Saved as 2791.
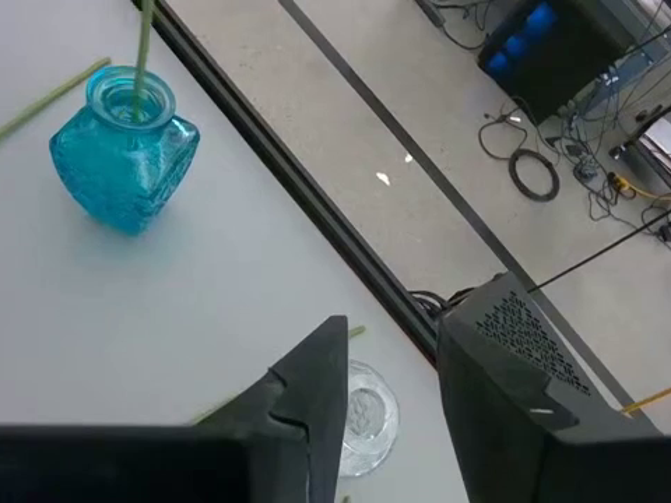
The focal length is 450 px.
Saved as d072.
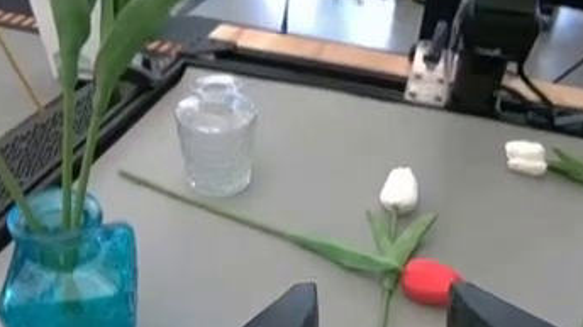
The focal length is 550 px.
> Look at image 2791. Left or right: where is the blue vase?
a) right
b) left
b
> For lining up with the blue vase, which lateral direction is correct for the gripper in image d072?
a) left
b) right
a
